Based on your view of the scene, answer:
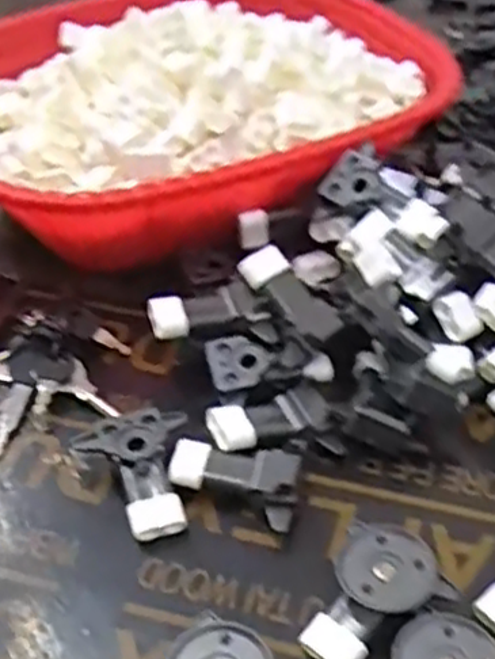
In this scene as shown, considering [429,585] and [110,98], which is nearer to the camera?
[429,585]

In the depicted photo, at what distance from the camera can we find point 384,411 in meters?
0.450

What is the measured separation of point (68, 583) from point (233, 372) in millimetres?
142

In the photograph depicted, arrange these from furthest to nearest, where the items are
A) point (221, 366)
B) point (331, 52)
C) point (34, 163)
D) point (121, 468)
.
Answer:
point (331, 52) > point (34, 163) > point (221, 366) > point (121, 468)

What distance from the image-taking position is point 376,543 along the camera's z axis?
38.4 cm

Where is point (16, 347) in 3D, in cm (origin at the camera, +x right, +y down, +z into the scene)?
(-13.2, 1.1, 50.0)

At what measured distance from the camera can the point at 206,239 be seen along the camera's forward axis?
559 millimetres

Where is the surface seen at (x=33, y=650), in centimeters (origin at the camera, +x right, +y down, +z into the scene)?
(-9.5, 14.2, 37.3)

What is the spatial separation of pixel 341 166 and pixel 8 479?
0.863ft

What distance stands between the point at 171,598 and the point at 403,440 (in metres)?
0.148

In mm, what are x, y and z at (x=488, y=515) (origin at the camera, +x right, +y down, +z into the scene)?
(122, 94, 430)

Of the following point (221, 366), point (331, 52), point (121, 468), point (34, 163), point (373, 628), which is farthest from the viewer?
point (331, 52)

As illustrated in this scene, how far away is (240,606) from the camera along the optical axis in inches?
15.28

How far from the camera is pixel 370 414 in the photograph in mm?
448

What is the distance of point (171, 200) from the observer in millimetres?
505

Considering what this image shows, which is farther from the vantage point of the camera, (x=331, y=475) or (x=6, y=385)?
(x=6, y=385)

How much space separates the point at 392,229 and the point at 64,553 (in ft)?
0.845

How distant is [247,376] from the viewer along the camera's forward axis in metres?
0.472

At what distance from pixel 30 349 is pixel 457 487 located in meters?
0.248

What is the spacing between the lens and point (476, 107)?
71.8cm

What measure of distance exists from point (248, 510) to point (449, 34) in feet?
1.999

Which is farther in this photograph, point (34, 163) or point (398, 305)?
point (34, 163)

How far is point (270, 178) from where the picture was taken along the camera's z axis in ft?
1.733
